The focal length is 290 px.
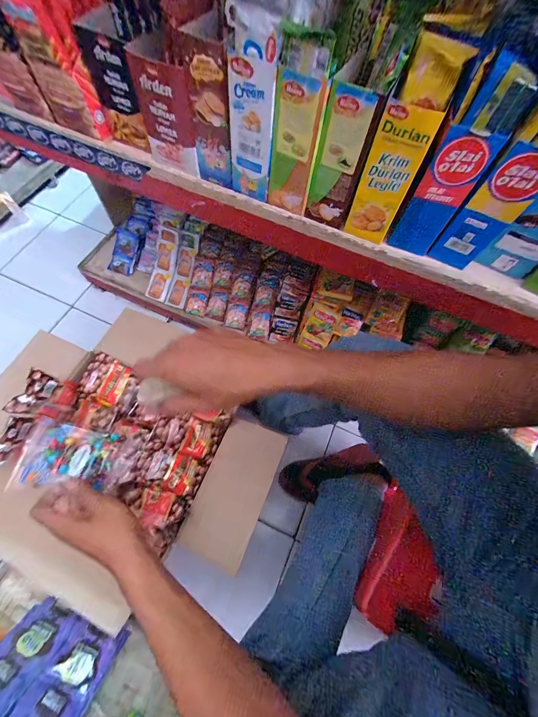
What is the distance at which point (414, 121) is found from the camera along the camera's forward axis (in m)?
0.284

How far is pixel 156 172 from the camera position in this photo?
0.452m

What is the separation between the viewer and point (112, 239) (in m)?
0.904

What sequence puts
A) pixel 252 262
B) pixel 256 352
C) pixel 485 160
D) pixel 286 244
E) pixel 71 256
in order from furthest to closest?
pixel 71 256 > pixel 252 262 > pixel 286 244 > pixel 485 160 > pixel 256 352

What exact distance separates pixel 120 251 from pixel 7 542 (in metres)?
0.760

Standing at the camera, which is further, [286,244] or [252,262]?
[252,262]

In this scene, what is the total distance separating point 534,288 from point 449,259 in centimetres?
11.8

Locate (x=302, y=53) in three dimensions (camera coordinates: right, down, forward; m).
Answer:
(0.031, -0.287, 0.272)

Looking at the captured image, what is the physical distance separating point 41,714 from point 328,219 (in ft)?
2.795

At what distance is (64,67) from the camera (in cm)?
37.9

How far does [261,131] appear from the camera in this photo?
1.132 feet

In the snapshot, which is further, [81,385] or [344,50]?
[81,385]

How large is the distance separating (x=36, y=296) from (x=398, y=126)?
109.5 cm

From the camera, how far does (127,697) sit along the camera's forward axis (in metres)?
0.551

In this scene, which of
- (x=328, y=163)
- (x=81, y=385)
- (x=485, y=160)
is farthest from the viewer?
(x=81, y=385)

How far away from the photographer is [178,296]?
33.01 inches

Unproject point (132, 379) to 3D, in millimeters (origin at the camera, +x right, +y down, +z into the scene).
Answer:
(-295, 46, 624)

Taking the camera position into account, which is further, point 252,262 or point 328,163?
point 252,262

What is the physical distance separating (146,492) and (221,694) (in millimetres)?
308

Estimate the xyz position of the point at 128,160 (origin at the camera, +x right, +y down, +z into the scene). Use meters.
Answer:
(-0.219, -0.309, 0.452)

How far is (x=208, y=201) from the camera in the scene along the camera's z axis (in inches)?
17.85

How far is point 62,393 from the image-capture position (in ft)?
1.935

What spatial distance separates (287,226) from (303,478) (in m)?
0.567
